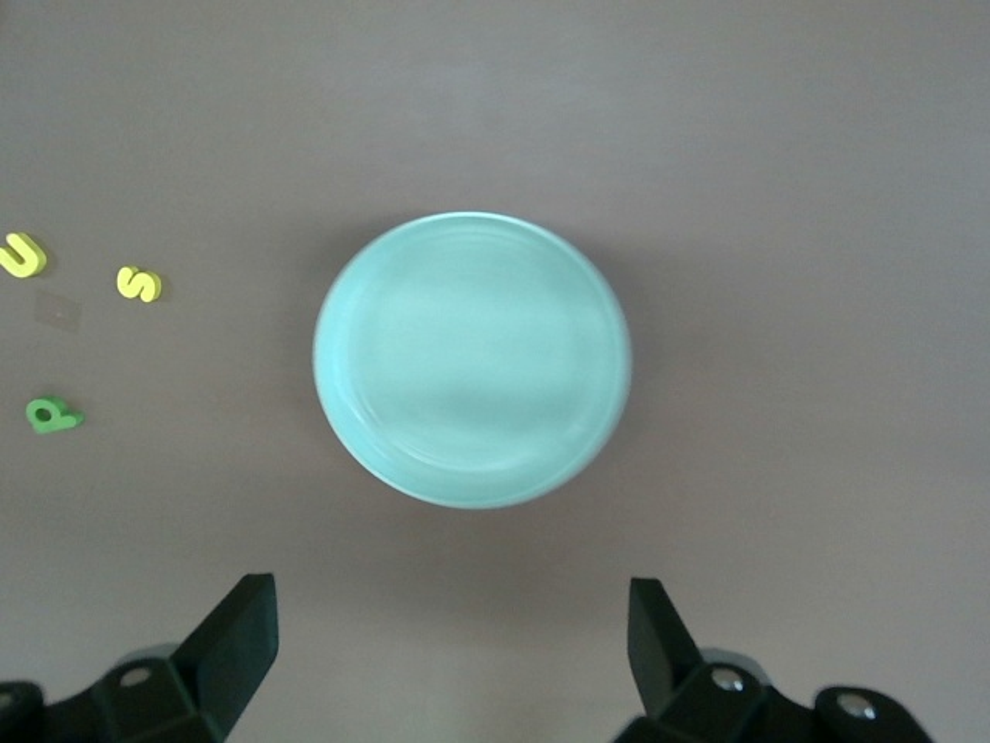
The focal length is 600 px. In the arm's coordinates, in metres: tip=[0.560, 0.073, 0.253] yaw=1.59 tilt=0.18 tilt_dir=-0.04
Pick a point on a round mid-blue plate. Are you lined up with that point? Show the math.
Round mid-blue plate: at (472, 339)
Spot straight below the gripper: (482, 353)
Offset right in the image ~ -0.007 m
Offset up in the image ~ 0.009 m
Image right, in the arm's axes = (cos(yaw), sin(yaw)) = (cos(1.59), sin(1.59)) = (-0.019, 1.000)
Image up, in the arm's axes = (-sin(yaw), cos(yaw)) = (-1.000, -0.019)
Move = offset right * image right + offset up * image up = -0.007 * (-0.019, 1.000) + 0.009 * (-1.000, -0.019) = (-0.009, -0.007) m
New position = tip + move = (0.560, 0.073) + (-0.009, -0.007) = (0.551, 0.066) m
Distance to move = sqrt((-0.009)**2 + (-0.007)**2) = 0.011 m
Lined up (within 0.02 m)? 0.011 < 0.02, so yes
